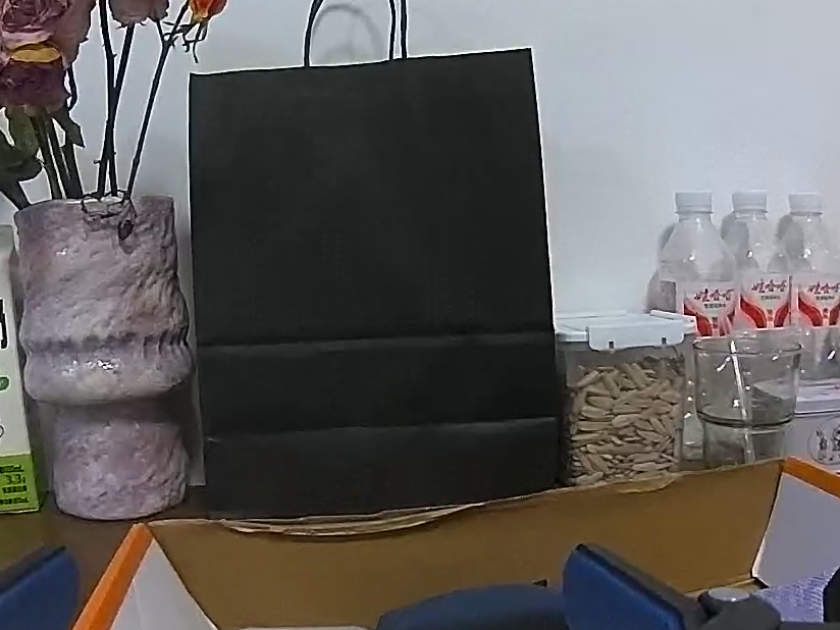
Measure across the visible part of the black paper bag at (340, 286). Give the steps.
Real span: about 25.8 cm
Endpoints: (192, 296), (550, 272)
Apparent span = sqrt((550 - 192)^2 + (296 - 272)^2) = 359 px
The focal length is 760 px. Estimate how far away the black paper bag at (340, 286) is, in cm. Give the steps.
Depth = focal length * real span / apparent span = 760 * 25.8 / 359 = 54.6 cm
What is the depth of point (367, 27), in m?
0.620
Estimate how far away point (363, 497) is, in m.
0.550
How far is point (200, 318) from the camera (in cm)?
54.8
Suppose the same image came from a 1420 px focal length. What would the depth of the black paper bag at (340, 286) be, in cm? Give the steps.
Depth = focal length * real span / apparent span = 1420 * 25.8 / 359 = 102.1 cm
